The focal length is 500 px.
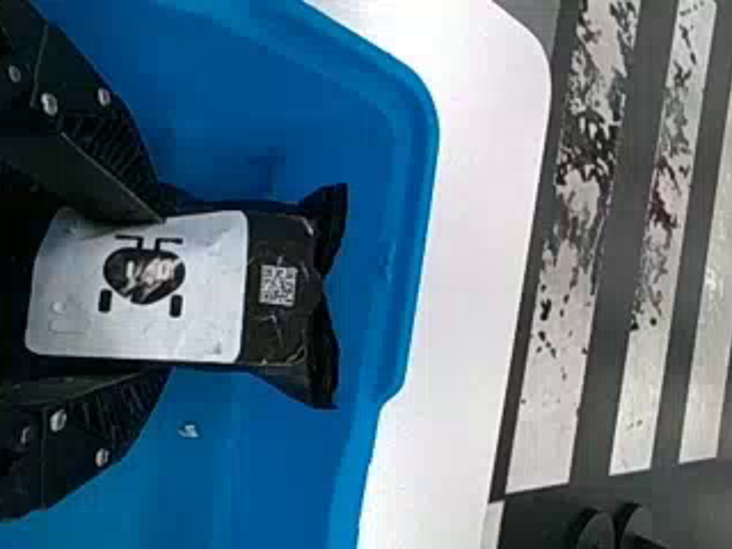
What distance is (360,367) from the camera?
18.3 cm

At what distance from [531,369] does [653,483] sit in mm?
1258

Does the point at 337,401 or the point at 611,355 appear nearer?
the point at 337,401

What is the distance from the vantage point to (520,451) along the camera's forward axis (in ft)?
5.655

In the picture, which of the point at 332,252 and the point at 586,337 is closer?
the point at 332,252

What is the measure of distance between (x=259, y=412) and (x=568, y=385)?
6.195ft

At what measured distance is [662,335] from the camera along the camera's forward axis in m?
2.375

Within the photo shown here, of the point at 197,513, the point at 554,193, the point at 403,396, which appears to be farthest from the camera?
the point at 554,193

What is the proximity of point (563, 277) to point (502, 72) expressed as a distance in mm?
1616

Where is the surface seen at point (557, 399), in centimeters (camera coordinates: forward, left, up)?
(184.4, -68.9, -45.3)

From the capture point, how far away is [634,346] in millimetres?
2205

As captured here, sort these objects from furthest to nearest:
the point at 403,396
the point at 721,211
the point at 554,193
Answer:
1. the point at 721,211
2. the point at 554,193
3. the point at 403,396

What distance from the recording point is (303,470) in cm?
19.1

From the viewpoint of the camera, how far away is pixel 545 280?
1.738 metres

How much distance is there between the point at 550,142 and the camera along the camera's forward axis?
5.573 feet

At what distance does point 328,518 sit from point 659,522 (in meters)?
2.968

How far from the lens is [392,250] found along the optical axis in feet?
0.606

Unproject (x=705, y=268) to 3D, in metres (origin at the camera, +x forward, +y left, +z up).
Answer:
(2.658, -1.746, 0.030)

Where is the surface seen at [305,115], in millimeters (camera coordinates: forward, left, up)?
(187, 23, 61)

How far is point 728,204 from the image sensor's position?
2794 millimetres

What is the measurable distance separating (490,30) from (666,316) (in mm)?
2488

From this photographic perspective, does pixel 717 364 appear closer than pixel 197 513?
No

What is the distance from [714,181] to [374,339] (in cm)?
308.4
